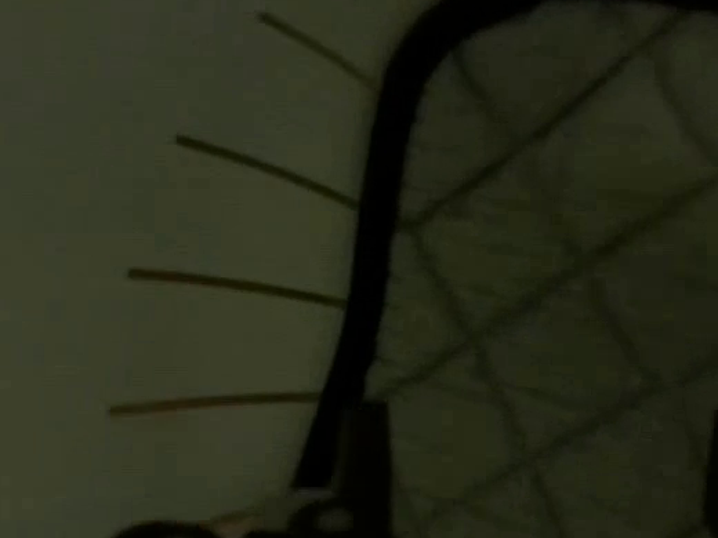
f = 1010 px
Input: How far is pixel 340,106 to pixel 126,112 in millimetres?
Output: 50 millimetres
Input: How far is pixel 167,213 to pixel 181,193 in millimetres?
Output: 5 millimetres
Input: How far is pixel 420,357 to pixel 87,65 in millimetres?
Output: 100 millimetres
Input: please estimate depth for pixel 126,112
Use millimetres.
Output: 185 millimetres
